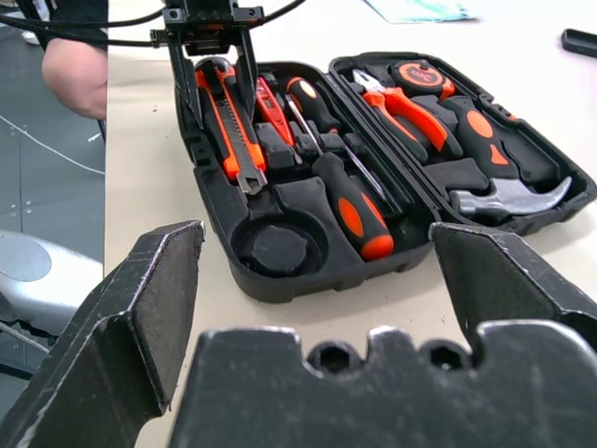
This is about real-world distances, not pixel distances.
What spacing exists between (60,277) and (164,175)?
19.6cm

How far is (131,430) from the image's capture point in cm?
6.3

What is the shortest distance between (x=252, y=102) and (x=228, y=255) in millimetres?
145

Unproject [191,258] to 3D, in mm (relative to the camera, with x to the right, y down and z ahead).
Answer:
(-26, 9, 94)

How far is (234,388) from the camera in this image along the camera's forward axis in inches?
1.77

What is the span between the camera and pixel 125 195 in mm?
268

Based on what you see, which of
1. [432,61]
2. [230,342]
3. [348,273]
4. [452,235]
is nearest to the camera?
[230,342]

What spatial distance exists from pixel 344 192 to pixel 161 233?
0.182 m

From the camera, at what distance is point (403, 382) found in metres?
0.046

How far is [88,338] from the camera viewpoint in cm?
5.5

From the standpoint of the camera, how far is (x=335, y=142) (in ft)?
0.959

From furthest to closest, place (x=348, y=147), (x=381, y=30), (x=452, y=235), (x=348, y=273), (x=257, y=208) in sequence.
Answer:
(x=381, y=30) → (x=348, y=147) → (x=257, y=208) → (x=348, y=273) → (x=452, y=235)

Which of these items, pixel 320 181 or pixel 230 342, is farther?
pixel 320 181

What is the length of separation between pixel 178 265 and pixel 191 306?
0.014 m

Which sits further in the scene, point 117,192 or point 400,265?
point 117,192

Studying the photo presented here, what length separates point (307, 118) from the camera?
0.324 meters

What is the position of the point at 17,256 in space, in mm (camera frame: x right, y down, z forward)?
(-284, 35, 372)

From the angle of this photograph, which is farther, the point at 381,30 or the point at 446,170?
the point at 381,30

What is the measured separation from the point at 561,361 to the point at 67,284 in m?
0.430

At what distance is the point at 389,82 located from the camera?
1.226 feet

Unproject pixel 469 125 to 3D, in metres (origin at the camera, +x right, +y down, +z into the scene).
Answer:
(0.150, -0.083, 0.318)

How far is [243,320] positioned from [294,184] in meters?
0.097

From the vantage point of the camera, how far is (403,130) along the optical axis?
301mm
